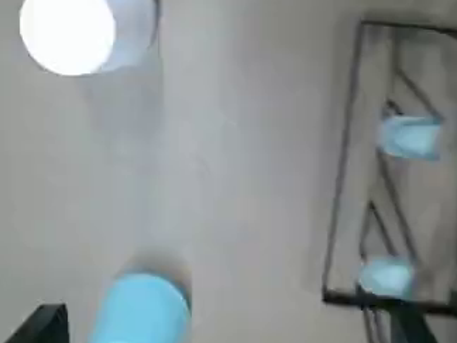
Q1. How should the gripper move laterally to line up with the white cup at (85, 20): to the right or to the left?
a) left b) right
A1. a)

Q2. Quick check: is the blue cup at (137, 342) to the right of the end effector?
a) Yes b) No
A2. b)

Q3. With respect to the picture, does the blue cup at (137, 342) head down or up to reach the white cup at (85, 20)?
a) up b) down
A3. a)

